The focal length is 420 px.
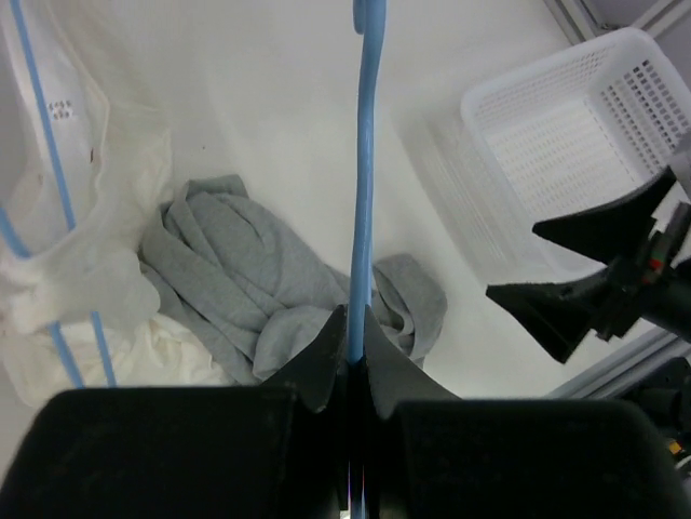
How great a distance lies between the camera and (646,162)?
650 millimetres

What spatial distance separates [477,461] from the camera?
1.19 inches

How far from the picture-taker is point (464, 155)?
0.572 m

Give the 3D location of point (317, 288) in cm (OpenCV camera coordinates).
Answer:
(-3.9, 3.3, 50.2)

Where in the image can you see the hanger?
(363, 184)

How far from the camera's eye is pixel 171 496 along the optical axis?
2.9 centimetres

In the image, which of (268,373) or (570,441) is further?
(268,373)

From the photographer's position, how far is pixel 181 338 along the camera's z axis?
426 mm

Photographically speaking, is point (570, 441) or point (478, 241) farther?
point (478, 241)

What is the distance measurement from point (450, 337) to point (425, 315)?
0.210 ft

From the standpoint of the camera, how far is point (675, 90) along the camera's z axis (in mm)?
588

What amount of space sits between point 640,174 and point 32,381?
830mm

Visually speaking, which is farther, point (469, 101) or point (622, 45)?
point (622, 45)

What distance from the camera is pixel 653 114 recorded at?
61.9 centimetres

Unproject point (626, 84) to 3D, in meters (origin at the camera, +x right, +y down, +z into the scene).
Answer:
(0.417, -0.265, 0.630)

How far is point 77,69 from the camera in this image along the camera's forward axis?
11.63 inches

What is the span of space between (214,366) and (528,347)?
1.314 feet

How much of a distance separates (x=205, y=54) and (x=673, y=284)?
0.571m
